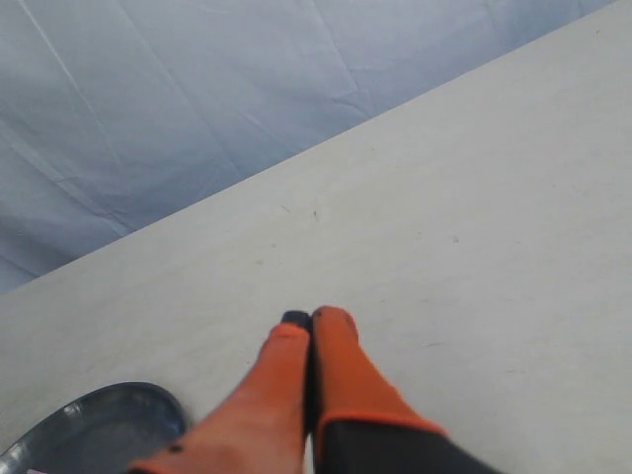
Please tell me the depth of the surface at (385, 26) as seen from the camera. Give it in cm. Answer in JSON.
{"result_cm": 74.2}

If I'm looking through this camera, how far away is the surface at (283, 253)? Give it in cm. Answer in JSON.
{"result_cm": 51.2}

Seen from the camera, which is farther off, the surface at (171, 306) or the surface at (581, 177)? Answer in JSON.
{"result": "surface at (171, 306)"}

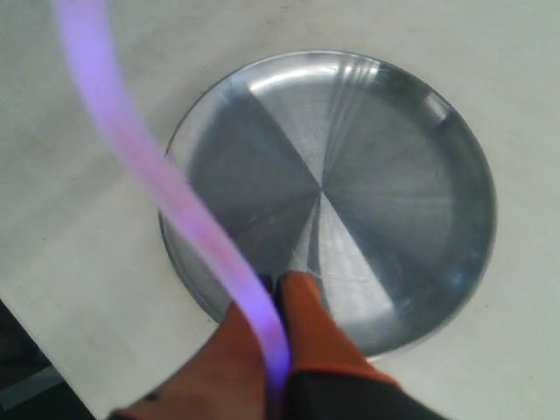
Please tell me the depth of the surface at (355, 387) as seen from the camera. Give it in cm. Answer in JSON.
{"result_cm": 6.7}

If I'm looking through this camera, how far away is the surface at (243, 46)? Give it in cm. Answer in JSON.
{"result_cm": 41.4}

Seen from the camera, which is farther off, the surface at (541, 360) or the surface at (465, 195)? Answer in JSON.
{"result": "surface at (465, 195)"}

